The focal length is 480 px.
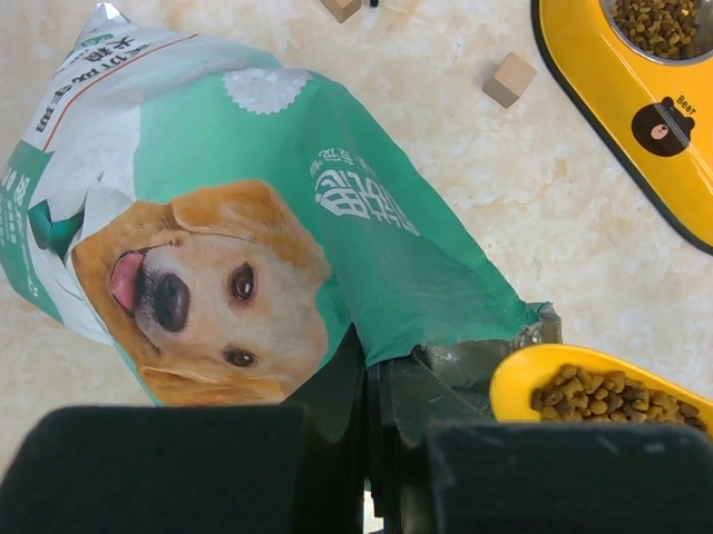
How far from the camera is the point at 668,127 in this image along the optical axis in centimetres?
40.8

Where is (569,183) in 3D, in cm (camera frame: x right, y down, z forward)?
(20.1, -7.9, 44.4)

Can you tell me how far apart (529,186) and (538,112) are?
0.231 ft

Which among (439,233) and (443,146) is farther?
(443,146)

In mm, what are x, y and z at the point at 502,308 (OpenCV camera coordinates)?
(53, 15, 171)

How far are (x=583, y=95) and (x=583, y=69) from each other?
0.024 meters

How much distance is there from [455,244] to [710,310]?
417 mm

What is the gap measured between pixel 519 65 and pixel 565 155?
0.312 feet

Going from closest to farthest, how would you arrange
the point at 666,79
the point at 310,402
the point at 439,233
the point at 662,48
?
1. the point at 310,402
2. the point at 439,233
3. the point at 666,79
4. the point at 662,48

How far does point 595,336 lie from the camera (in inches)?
17.44

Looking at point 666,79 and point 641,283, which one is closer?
point 666,79

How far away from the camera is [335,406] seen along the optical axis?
0.082 meters

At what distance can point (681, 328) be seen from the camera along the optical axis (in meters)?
0.449

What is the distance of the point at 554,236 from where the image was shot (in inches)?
17.42

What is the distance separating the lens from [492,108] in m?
0.441

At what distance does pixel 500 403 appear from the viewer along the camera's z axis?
19.8 cm

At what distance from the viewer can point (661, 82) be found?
40.5 centimetres

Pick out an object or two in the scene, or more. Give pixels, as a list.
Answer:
- pouch (375, 256)
